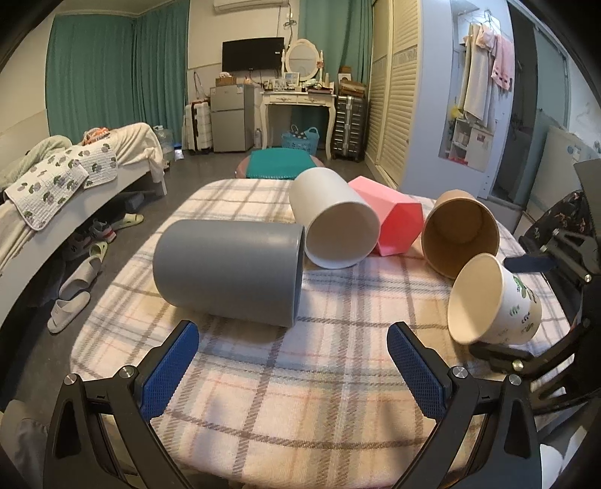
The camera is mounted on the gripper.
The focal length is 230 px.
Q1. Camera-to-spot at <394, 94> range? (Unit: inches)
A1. 49.5 inches

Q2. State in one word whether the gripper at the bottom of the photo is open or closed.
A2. Open

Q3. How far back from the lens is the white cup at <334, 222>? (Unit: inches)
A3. 7.5 inches

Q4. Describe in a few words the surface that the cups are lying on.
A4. A table with a plaid tablecloth

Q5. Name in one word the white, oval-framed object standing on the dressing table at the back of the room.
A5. Mirror

